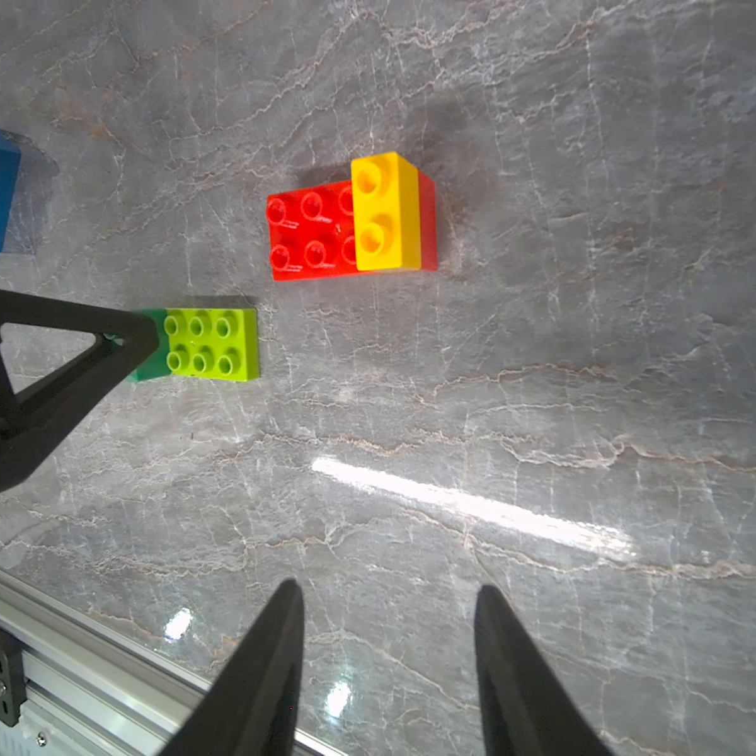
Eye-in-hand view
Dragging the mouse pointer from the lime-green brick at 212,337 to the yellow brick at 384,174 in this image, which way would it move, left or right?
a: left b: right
b
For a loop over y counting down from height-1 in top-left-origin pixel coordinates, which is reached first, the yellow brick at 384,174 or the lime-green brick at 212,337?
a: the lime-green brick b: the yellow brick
a
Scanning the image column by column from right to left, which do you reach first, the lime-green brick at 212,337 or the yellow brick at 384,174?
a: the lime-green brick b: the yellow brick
b
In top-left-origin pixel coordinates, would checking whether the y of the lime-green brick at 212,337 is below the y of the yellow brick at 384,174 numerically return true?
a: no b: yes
a
